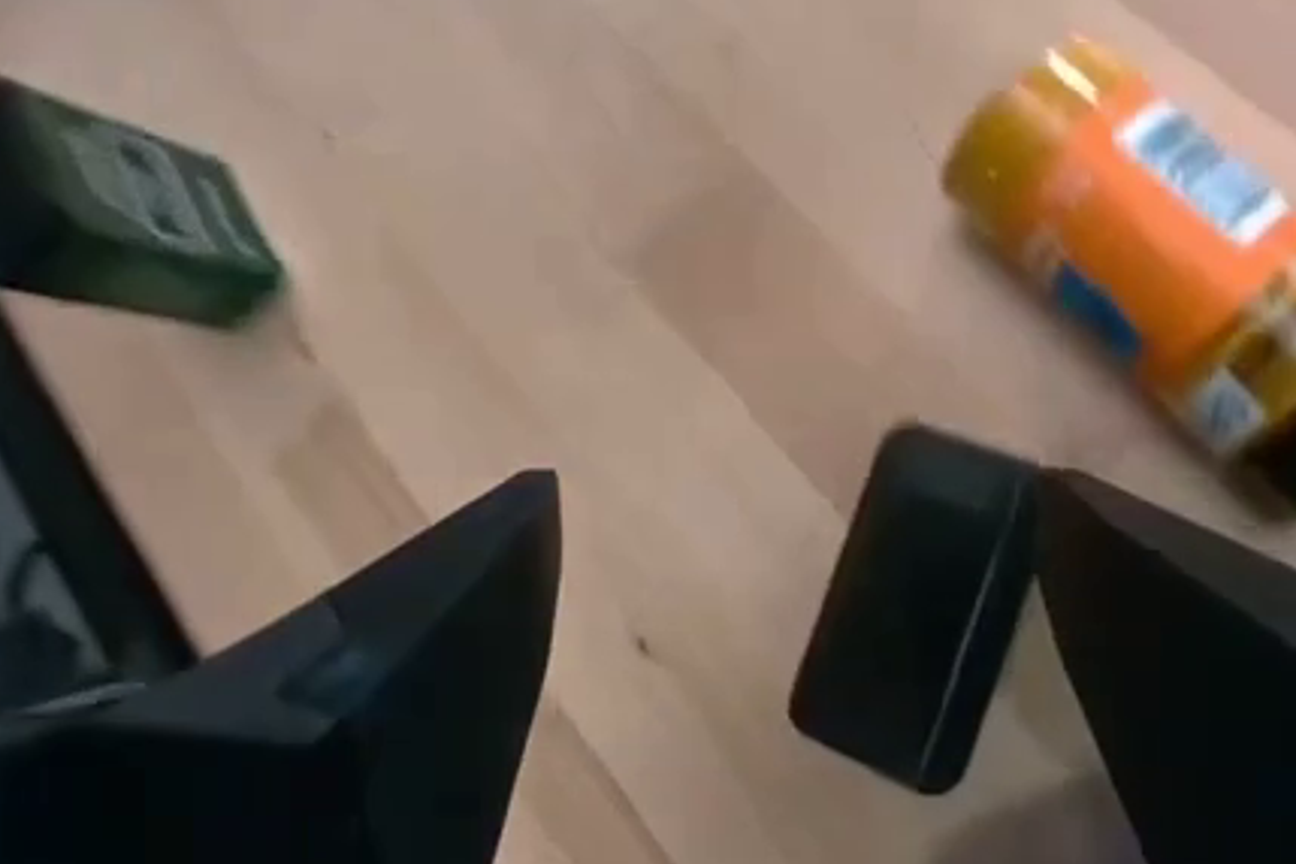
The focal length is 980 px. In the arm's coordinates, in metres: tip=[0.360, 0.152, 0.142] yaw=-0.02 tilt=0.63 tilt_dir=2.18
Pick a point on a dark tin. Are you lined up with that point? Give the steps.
Dark tin: at (913, 599)
Spot straight below the gripper: (940, 489)
Error right in the image ~ -0.005 m
Error up in the image ~ -0.019 m
Image right, in the arm's axes = (cos(yaw), sin(yaw)) = (cos(-0.02), sin(-0.02)) = (1.000, -0.020)
Image up, in the arm's axes = (-sin(yaw), cos(yaw)) = (0.020, 1.000)
Move = error right * image right + error up * image up = -0.005 * (1.000, -0.020) + (-0.019) * (0.020, 1.000) = (-0.005, -0.019) m
Target = tip + move = (0.360, 0.152) + (-0.005, -0.019) = (0.355, 0.133) m
Length of the move = sqrt((-0.005)**2 + (-0.019)**2) = 0.01965 m
Lined up (within 0.02 m)? 0.01965 < 0.02, so yes
